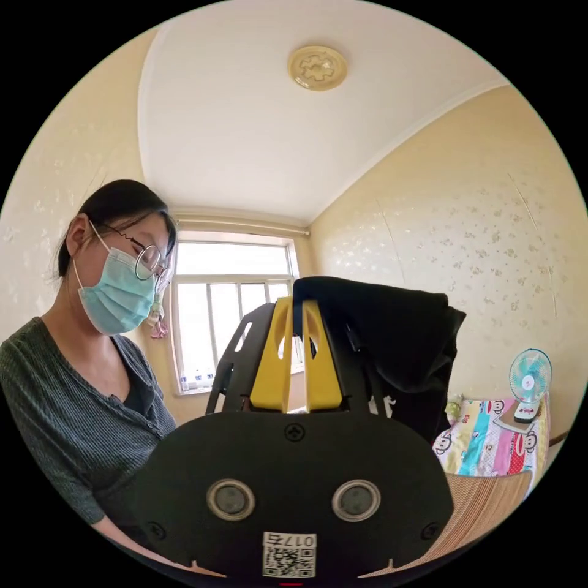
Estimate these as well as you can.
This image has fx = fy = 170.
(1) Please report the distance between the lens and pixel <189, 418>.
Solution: ~161cm
